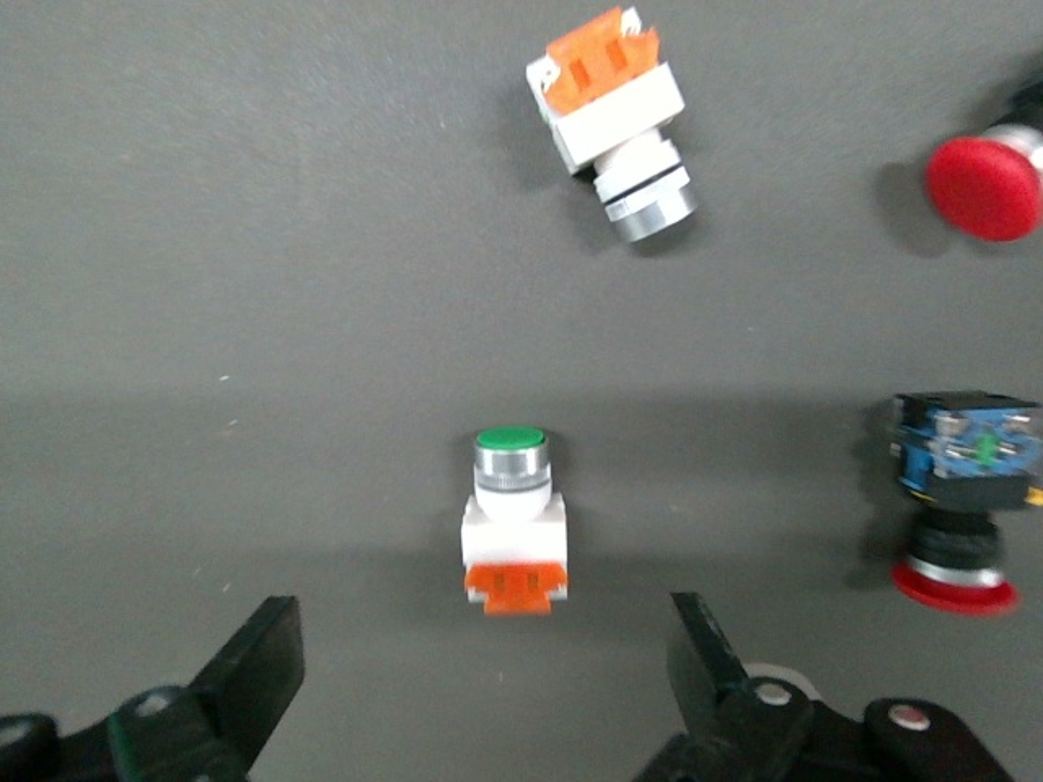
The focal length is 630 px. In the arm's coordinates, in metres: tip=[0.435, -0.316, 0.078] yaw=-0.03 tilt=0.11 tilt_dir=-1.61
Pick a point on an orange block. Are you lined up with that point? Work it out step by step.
Orange block: pixel (515, 587)
Spot straight below the gripper: (496, 545)
Offset right in the image ≈ 0.006 m
Offset up in the image ≈ -0.016 m
Image right, in the arm's axes = (cos(yaw), sin(yaw)) = (cos(-0.03), sin(-0.03)) = (1.000, -0.030)
Image up, in the arm's axes = (-sin(yaw), cos(yaw)) = (0.030, 1.000)
Move = offset right × image right + offset up × image up = 0.006 × (1.000, -0.030) + (-0.016) × (0.030, 1.000) = (0.006, -0.016) m
Target = tip + move = (0.435, -0.316) + (0.006, -0.016) = (0.441, -0.332) m
Distance to move = √(0.006² + (-0.016)²) = 0.017 m
Lined up (within 0.02 m)? 0.017 < 0.02, so yes
